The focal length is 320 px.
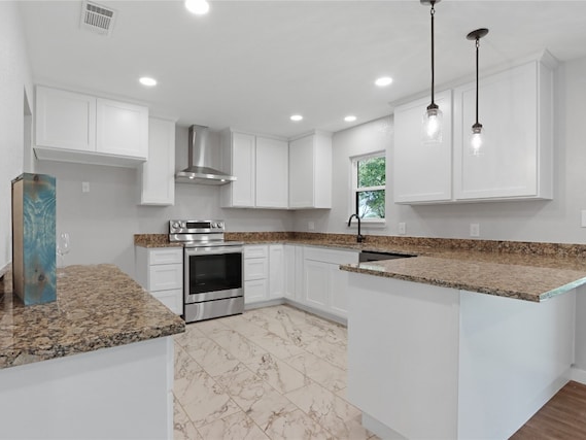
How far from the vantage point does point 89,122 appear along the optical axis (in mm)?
3018

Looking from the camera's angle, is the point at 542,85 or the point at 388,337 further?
the point at 542,85

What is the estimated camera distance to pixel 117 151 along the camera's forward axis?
3192mm

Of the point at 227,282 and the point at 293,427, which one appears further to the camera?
the point at 227,282

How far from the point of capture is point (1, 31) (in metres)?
1.30

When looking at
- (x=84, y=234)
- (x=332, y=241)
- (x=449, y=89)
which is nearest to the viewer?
(x=449, y=89)

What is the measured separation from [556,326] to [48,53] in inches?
157

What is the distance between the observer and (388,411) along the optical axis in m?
1.66

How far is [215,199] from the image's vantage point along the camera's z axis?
4.50m

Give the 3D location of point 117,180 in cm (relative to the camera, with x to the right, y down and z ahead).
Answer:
(-207, -46, 374)

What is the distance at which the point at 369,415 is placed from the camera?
1.81 metres

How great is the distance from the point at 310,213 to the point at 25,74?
140 inches

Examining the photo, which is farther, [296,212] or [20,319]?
[296,212]

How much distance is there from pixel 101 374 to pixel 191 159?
3.65m

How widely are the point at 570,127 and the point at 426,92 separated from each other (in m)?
1.10

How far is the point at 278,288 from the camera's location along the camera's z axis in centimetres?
438

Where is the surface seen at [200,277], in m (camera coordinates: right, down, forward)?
(-1.10, 0.68, 3.78)

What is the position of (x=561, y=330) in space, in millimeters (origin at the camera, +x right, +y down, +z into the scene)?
(1808, 743, 2274)

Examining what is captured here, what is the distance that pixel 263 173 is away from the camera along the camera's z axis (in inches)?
178

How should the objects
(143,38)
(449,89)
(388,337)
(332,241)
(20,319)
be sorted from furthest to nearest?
(332,241), (449,89), (143,38), (388,337), (20,319)

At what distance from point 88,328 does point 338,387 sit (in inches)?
74.2

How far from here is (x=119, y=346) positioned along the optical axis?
2.54ft

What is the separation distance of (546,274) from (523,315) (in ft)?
0.94
